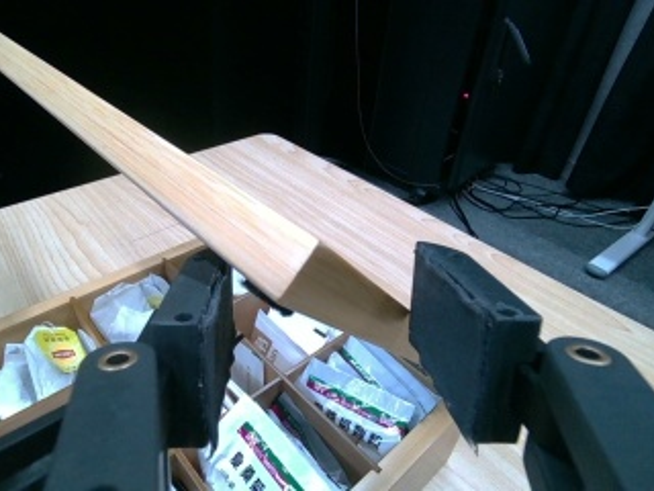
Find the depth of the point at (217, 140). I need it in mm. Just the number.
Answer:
1435
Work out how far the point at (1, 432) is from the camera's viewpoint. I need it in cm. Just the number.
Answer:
21
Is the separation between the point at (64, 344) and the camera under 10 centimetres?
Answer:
No.
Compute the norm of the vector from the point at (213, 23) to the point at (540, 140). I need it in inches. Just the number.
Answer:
64
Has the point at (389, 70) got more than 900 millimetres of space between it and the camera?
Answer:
Yes.
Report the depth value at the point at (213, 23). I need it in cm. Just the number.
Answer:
121
